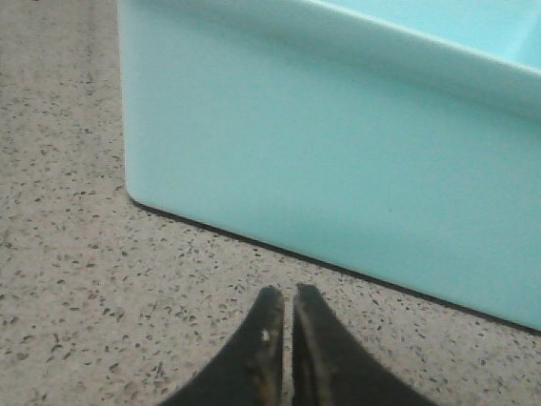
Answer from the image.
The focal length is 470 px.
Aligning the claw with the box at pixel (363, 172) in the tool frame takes 2.8 cm to the right and 2.6 cm up.
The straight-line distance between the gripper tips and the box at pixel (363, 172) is 7.5 cm.
